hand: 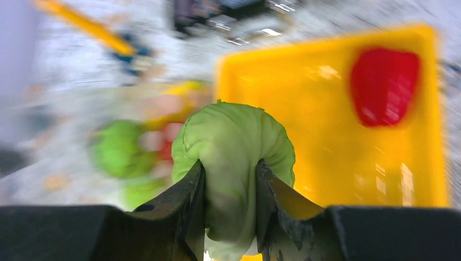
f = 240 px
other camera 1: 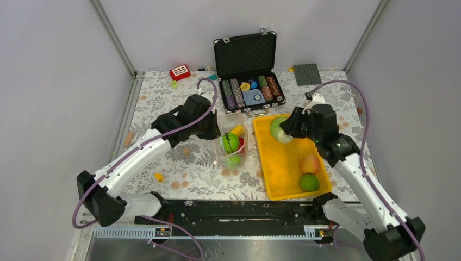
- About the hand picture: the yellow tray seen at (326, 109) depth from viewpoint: 12.9 in.
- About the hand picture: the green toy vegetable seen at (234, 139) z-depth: 5.0 in.
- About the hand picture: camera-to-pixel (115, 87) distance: 19.9 in.
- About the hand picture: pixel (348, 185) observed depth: 12.1 in.
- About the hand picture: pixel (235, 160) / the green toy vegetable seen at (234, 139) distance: 0.5 in.
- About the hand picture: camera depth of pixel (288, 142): 5.9 in.
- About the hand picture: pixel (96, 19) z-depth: 22.0 in.
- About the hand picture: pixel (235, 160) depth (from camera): 4.8 in.
